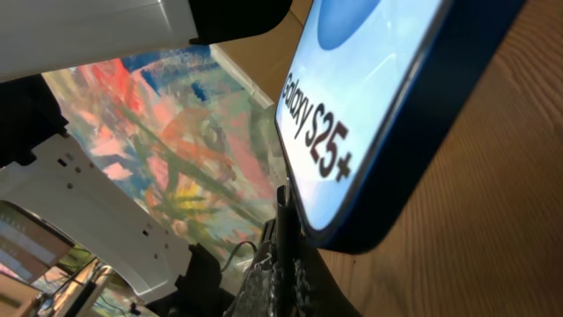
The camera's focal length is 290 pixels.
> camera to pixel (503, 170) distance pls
31.1 centimeters
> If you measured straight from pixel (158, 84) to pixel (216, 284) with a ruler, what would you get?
73.5 centimeters
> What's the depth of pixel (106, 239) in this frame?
27.7 centimeters
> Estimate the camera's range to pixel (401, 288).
30.5 centimeters
